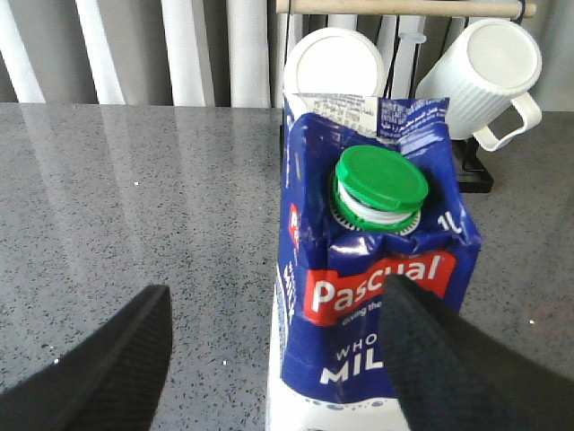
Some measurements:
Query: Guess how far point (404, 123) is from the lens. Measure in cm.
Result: 17 centimeters.
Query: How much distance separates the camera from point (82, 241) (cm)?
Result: 40 centimeters.
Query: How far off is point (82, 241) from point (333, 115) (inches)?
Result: 13 inches.
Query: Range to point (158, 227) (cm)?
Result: 42 centimeters.
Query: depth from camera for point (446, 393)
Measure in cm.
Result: 8 centimeters.
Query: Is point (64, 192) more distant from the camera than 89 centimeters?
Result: No.
